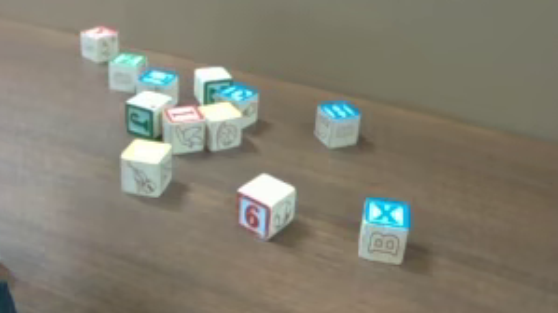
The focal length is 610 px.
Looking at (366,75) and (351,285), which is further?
(366,75)

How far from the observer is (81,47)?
2.320 ft

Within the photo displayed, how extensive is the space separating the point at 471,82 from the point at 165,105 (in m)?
0.302

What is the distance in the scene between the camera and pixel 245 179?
489mm

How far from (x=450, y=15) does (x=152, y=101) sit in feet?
0.969

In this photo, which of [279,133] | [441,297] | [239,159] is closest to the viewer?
[441,297]

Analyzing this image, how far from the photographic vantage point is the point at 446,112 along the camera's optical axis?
622mm

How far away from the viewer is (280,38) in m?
0.653

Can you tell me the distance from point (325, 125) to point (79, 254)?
0.241 meters

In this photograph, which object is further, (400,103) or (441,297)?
(400,103)

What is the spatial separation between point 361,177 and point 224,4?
0.901 feet

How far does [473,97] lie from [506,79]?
0.038 meters

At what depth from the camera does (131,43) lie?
0.730m

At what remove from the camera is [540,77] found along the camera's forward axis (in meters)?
0.570

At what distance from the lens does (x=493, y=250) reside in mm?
431

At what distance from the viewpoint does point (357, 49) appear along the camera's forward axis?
0.628 m

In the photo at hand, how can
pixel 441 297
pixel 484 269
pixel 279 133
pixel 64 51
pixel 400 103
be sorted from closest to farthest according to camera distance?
pixel 441 297, pixel 484 269, pixel 279 133, pixel 400 103, pixel 64 51

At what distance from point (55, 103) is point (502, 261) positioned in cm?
42.1

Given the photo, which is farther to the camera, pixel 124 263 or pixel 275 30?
pixel 275 30

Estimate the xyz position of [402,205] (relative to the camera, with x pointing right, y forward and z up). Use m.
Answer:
(0.085, 0.415, -0.033)

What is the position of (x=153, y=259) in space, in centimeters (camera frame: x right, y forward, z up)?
(-7.9, 39.9, -6.5)

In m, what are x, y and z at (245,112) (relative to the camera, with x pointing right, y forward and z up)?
(-0.030, 0.552, 0.041)

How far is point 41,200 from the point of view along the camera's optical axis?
447 mm
